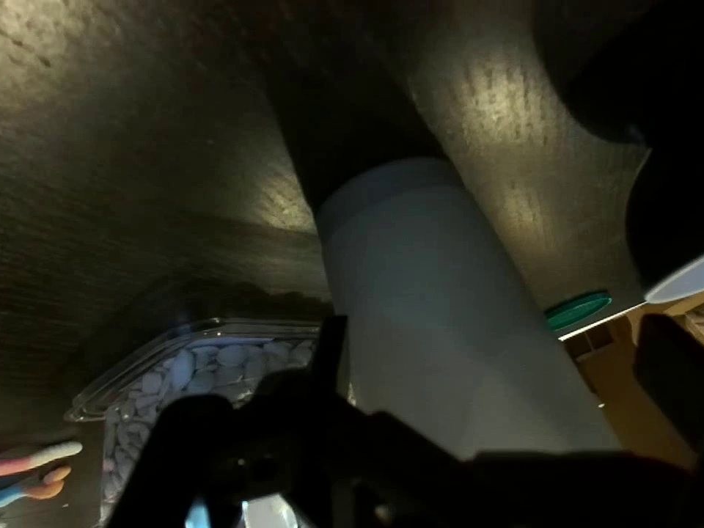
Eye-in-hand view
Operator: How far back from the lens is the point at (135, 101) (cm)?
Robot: From the lens, the point at (135, 101) is about 13.1 centimeters away.
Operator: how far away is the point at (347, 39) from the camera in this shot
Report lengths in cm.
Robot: Relative to the camera, the point at (347, 39) sits at a depth of 13.3 centimeters.
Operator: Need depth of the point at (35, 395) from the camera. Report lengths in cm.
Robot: The depth of the point at (35, 395) is 27.7 centimeters.
